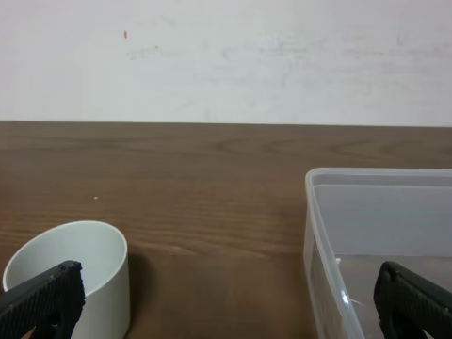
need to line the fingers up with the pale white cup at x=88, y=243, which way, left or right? left
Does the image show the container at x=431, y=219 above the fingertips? yes
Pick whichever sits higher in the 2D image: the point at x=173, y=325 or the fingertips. the fingertips
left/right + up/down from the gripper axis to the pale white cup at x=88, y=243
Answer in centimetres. 11.1 centimetres left, then 9.0 centimetres down
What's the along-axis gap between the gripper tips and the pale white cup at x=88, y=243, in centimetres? 12.7 centimetres
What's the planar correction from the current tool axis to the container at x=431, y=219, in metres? 0.205 metres right, then 0.103 metres down
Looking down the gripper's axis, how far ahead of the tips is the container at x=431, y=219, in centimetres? 17.8 centimetres
